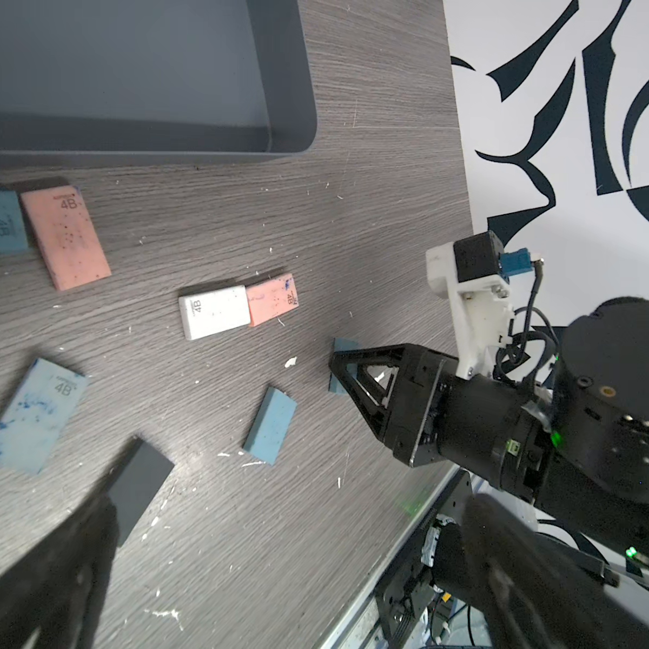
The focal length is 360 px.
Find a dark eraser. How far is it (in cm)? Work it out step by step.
Pixel: (141, 476)
Opposite edges: (113, 481), (149, 504)
Apparent span = sqrt((149 - 113)^2 + (504 - 481)^2) = 43 px
Real span ≈ 2.3 cm
Depth = focal length * real span / apparent span = 360 * 2.3 / 43 = 19.3 cm
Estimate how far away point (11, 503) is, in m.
0.165
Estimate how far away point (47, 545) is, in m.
0.073
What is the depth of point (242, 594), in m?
0.248
